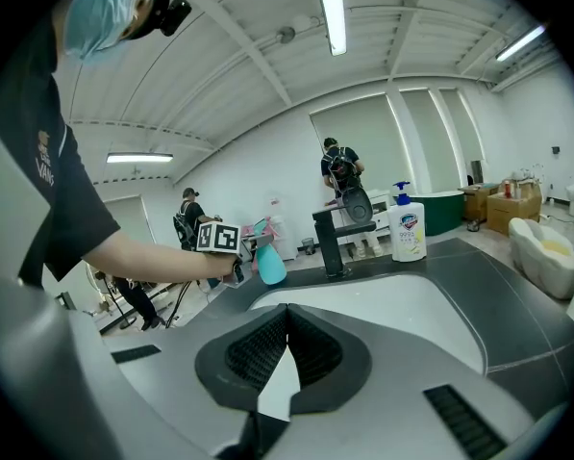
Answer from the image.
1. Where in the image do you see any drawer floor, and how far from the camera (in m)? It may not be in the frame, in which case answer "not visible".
not visible
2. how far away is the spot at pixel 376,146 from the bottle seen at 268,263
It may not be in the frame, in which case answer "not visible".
roughly 2.89 metres
